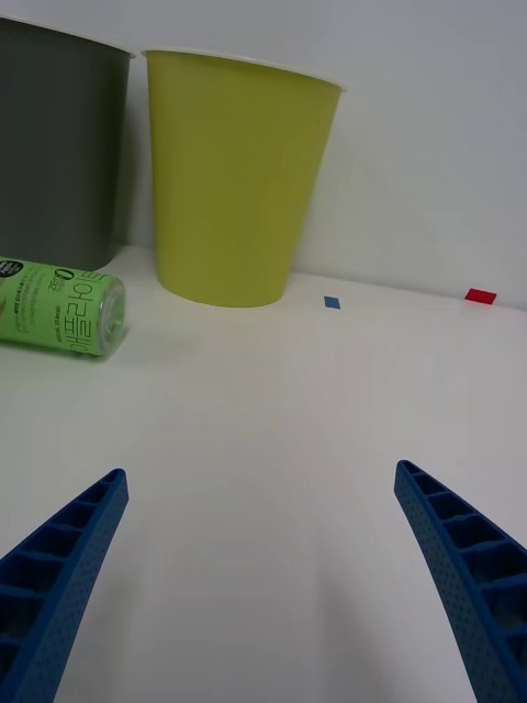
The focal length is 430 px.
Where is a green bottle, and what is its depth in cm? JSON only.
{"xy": [32, 303], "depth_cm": 30.7}
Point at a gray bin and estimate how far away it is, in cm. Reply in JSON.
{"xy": [60, 113], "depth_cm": 39.7}
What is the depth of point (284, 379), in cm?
36.1
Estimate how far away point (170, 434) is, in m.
0.28
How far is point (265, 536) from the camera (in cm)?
22.2
